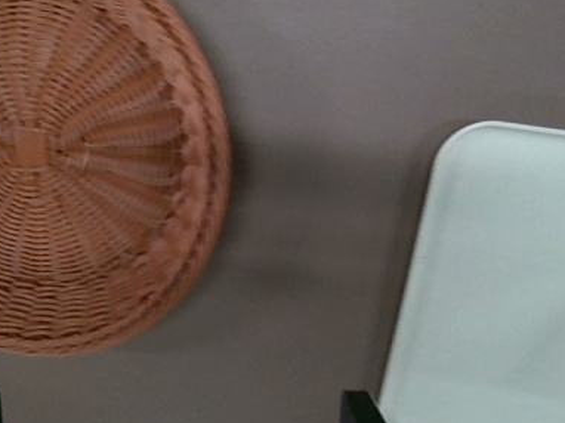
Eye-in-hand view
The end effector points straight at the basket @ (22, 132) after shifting 5.1 inches to the left and 2.7 inches up.
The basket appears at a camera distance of 16.4 inches.
